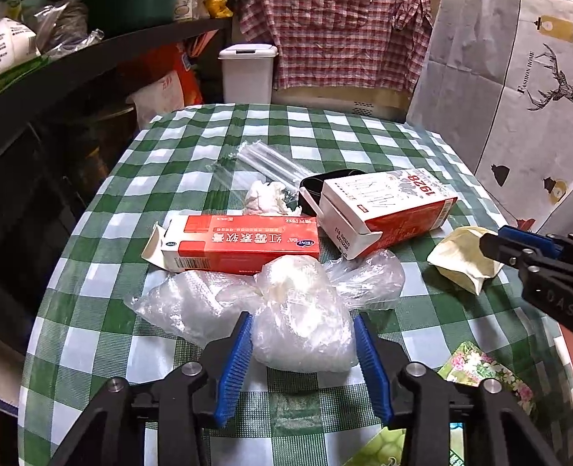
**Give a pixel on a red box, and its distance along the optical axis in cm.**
(240, 246), 16.6 centimetres

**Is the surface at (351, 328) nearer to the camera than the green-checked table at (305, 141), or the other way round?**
The surface at (351, 328).

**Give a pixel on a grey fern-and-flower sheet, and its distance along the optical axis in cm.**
I can't tell, because I don't see any grey fern-and-flower sheet.

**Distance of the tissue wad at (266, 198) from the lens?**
~19.8 centimetres.

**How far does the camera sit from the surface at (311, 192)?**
~20.9 centimetres.

